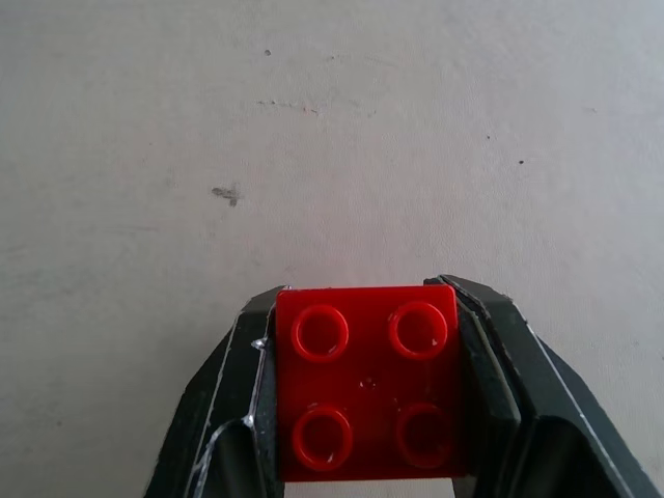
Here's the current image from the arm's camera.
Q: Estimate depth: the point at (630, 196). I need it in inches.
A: The camera is 5.5 in from the point at (630, 196).
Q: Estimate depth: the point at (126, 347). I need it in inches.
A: The camera is 4.4 in from the point at (126, 347).
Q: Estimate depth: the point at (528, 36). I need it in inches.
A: The camera is 6.2 in from the point at (528, 36).
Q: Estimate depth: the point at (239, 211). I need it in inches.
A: The camera is 5.0 in from the point at (239, 211).
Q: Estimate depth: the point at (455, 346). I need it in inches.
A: The camera is 2.7 in from the point at (455, 346).
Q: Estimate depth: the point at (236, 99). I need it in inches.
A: The camera is 5.5 in from the point at (236, 99).
